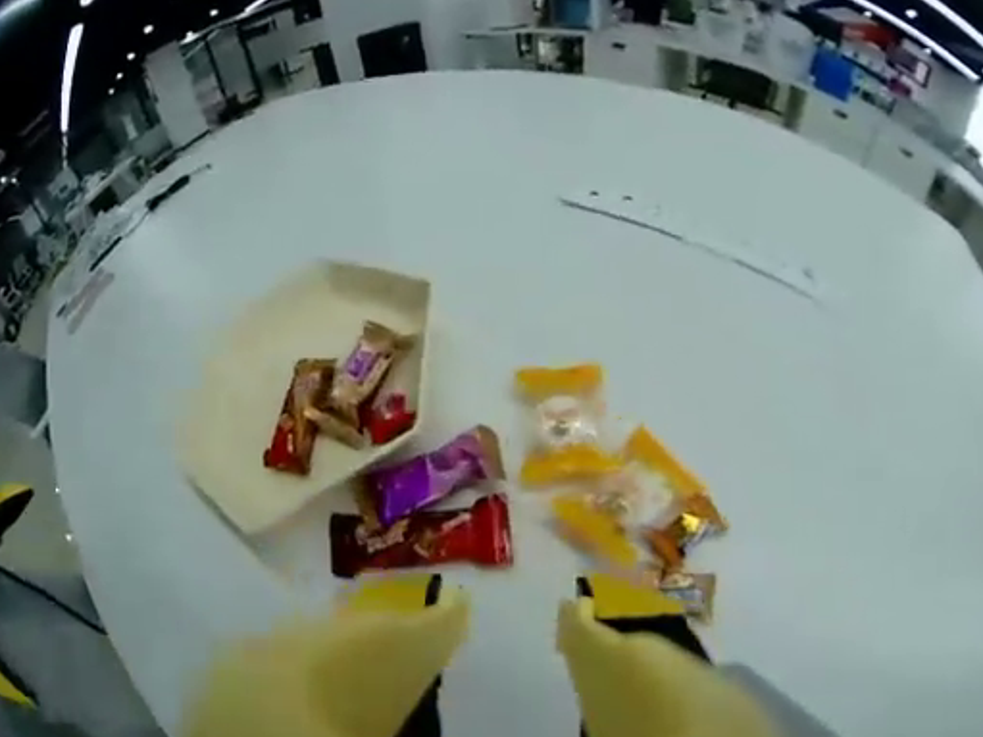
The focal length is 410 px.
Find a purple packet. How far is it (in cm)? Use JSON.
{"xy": [391, 493], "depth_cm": 19.5}
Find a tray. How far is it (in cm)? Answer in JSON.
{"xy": [314, 316], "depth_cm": 29.5}
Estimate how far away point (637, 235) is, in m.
0.330
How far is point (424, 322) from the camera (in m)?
0.260
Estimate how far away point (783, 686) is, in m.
0.136
